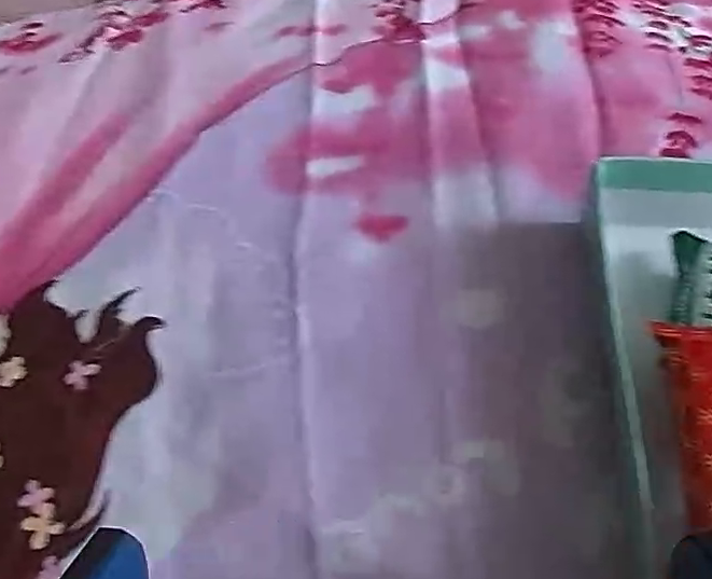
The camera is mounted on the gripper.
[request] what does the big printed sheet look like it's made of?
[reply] Soft woven fabric
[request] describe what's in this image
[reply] A pink and lilac printed fabric fills most of the view, with a green-edged open box on the right holding a red-orange item and a dark green one.
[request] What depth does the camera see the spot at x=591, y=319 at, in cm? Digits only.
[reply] 19.5
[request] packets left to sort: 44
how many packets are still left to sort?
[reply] 44 packets
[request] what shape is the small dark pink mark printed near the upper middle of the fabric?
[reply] It's roughly heart-shaped.
